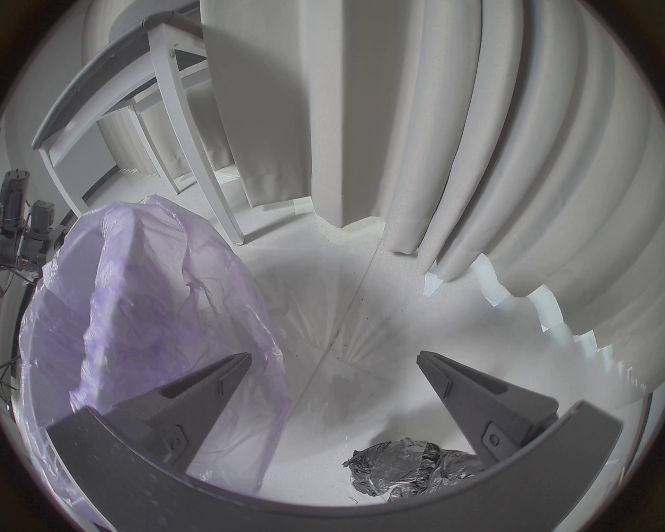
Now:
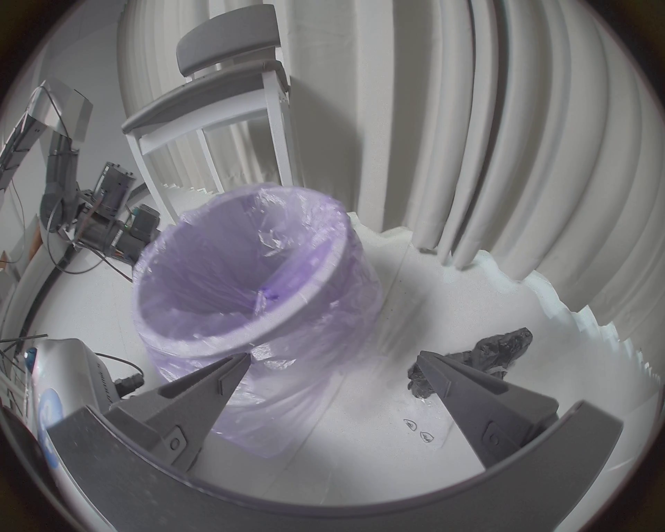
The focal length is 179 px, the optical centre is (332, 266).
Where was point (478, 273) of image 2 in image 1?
[469, 285]
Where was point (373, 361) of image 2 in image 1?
[313, 418]
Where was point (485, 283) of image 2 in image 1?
[477, 300]
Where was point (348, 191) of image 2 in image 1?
[299, 168]
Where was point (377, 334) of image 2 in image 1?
[321, 382]
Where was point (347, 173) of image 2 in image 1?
[295, 145]
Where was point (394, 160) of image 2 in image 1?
[352, 121]
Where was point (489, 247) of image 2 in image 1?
[488, 250]
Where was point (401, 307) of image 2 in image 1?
[358, 342]
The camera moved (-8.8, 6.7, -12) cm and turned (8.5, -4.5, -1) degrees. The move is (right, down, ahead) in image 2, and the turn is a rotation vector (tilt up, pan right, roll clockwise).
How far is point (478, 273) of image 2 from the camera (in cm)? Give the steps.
In image 1: (469, 285)
Lens distortion: too large to triangulate
Estimated depth ≈ 39.3 cm
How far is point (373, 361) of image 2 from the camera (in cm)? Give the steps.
In image 1: (313, 418)
Lens distortion: too large to triangulate
Estimated depth ≈ 28.8 cm
